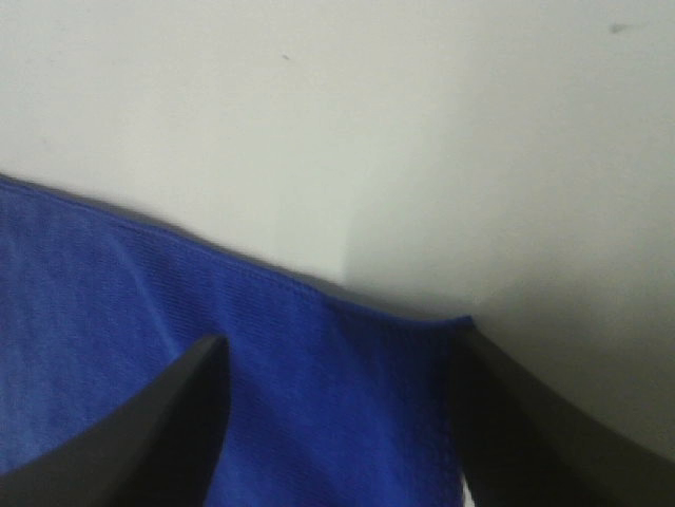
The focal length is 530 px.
in-plane offset from the gripper axis to the deep royal-blue soft towel @ (339, 421) ... 0.0 cm to the right and 2.4 cm down
remaining fingertip advance to the deep royal-blue soft towel @ (339, 421) ... 1.2 cm
